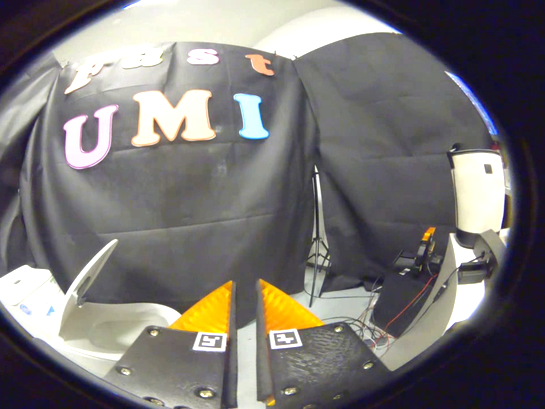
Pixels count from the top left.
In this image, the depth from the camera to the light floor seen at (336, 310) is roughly 97.8 cm.
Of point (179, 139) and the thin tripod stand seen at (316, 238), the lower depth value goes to point (179, 139).
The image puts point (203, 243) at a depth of 75.4 cm.
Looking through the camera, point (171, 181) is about 68.5 cm away.
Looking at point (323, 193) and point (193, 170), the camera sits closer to point (193, 170).
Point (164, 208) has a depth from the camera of 67.8 cm.
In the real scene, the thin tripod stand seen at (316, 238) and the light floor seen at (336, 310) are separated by 58.2 cm, point to point.
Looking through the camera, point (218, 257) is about 78.3 cm away.
